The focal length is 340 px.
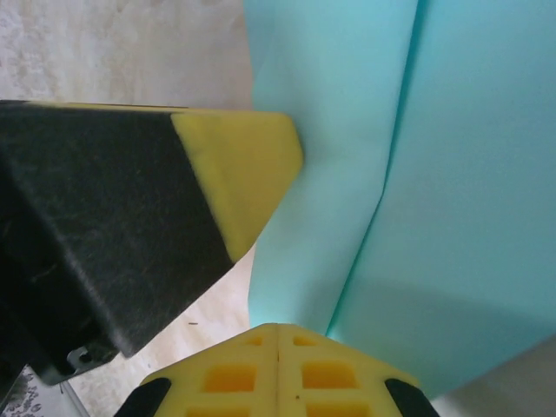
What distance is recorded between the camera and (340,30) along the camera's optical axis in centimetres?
8.5

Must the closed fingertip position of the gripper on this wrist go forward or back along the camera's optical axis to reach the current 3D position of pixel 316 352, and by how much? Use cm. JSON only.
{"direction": "back", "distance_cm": 2.0}

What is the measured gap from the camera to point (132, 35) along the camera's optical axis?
16.2cm

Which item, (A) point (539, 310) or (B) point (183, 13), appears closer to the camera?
(A) point (539, 310)

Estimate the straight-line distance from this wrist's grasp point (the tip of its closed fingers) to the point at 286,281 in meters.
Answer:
0.026

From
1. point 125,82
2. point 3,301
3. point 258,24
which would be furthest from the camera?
point 125,82

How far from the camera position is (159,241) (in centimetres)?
6.4

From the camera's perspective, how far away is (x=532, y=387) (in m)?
0.069

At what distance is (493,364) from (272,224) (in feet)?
0.234

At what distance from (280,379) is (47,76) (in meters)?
0.323

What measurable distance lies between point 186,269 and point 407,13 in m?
0.072

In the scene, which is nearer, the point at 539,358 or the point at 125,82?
the point at 539,358

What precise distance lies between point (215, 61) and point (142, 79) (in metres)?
0.059

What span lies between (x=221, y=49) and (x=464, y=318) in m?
0.110

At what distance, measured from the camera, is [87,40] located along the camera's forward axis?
0.203 metres

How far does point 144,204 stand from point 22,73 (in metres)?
0.393

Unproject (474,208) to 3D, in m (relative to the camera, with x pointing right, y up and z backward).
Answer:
(0.041, 0.001, -0.071)

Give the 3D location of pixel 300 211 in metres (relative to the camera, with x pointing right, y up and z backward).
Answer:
(0.007, 0.000, -0.106)

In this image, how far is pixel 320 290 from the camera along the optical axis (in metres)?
0.106

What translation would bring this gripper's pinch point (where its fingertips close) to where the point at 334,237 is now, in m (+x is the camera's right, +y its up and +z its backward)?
(0.015, 0.028, -0.005)

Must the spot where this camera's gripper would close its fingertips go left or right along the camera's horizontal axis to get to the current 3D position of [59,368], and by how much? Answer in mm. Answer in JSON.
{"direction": "left", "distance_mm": 46}

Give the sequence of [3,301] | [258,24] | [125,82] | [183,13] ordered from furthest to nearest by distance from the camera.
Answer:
1. [125,82]
2. [183,13]
3. [258,24]
4. [3,301]

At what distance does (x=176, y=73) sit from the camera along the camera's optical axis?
14.1 cm

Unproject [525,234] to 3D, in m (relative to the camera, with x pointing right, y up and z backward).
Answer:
(0.048, -0.004, -0.065)

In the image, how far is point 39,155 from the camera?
0.163 feet

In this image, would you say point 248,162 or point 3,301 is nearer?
point 3,301

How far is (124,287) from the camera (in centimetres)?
5.9
